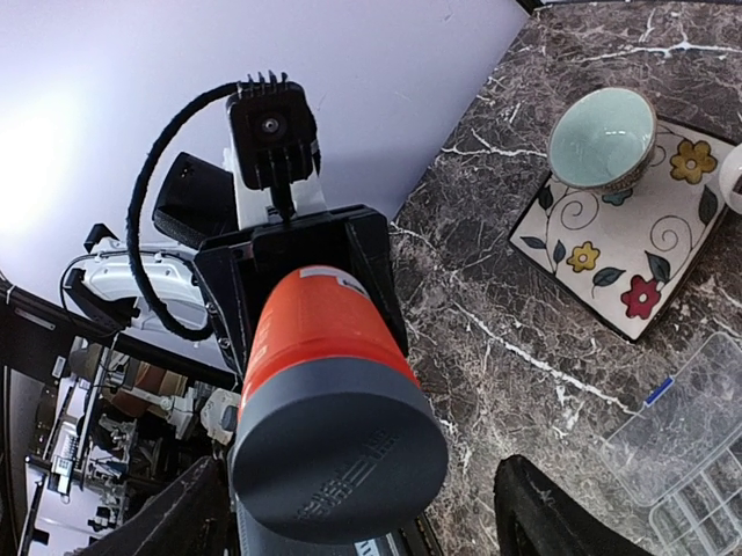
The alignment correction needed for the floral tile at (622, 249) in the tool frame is 24.2 cm right and 2.3 cm down.
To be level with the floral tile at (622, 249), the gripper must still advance 23.4 cm.
